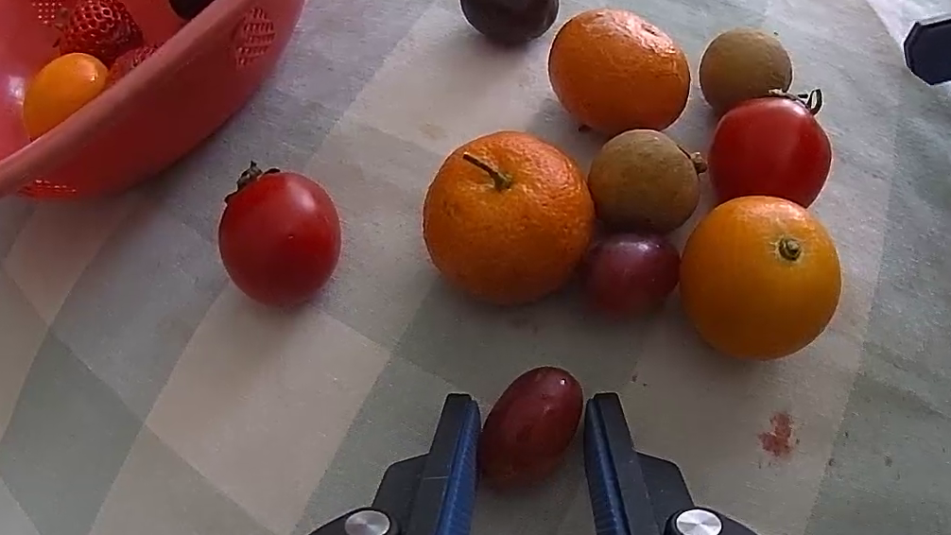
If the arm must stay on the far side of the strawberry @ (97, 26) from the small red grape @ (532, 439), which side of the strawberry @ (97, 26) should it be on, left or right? Left
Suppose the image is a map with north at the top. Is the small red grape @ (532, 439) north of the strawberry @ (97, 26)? No
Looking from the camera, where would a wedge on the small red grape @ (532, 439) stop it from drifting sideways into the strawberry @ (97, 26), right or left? Left
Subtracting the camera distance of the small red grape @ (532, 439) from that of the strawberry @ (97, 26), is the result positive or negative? Positive
